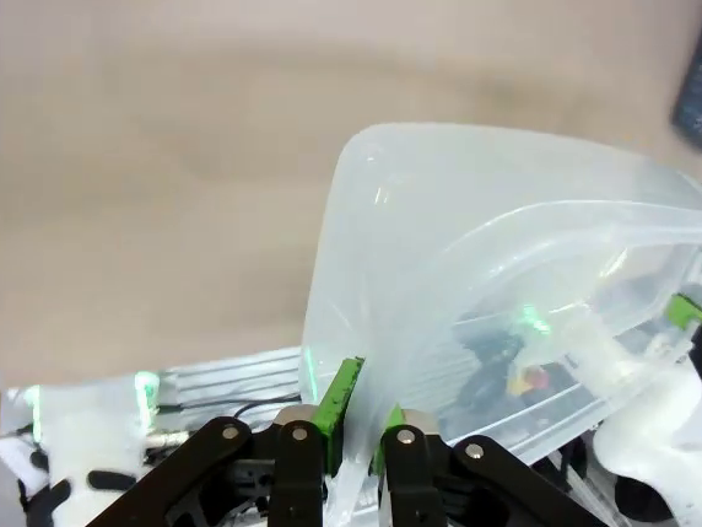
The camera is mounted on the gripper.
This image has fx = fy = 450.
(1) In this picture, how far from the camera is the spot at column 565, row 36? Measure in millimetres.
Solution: around 336 millimetres
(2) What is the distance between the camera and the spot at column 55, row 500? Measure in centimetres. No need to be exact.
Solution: around 33 centimetres
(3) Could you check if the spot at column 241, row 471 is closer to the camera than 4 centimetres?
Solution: nope
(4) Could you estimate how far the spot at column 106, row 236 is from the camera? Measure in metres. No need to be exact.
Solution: around 0.27 metres
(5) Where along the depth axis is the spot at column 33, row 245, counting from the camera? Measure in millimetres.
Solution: around 249 millimetres
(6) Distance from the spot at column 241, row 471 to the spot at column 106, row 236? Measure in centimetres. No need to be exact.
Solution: around 23 centimetres
